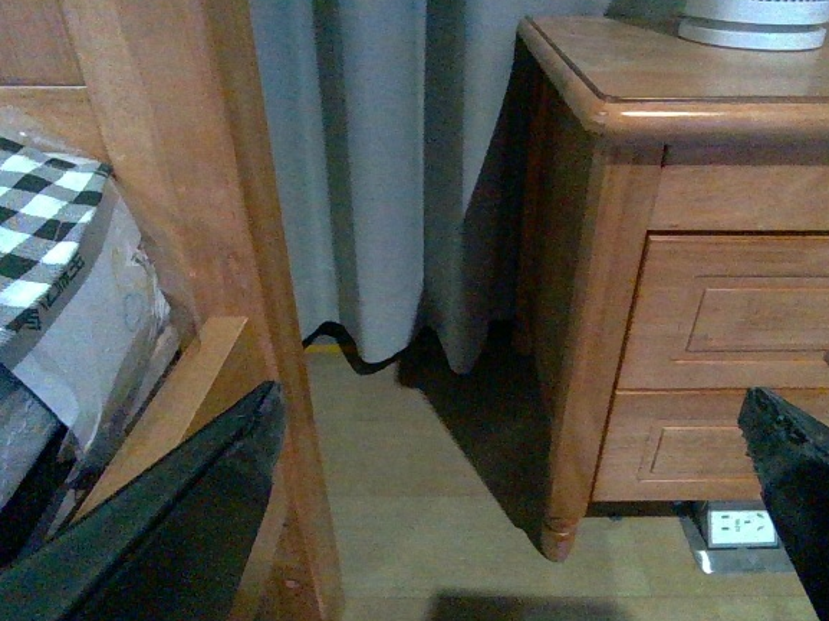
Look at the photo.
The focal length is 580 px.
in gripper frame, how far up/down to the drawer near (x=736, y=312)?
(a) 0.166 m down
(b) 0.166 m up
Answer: a
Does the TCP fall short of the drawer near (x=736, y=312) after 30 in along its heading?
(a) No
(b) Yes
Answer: a
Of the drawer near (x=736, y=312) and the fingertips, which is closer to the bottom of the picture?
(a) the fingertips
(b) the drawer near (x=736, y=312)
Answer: a
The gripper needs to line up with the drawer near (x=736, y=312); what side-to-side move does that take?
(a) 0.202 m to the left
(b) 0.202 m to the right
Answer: b
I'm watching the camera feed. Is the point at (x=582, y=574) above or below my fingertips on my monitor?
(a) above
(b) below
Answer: b
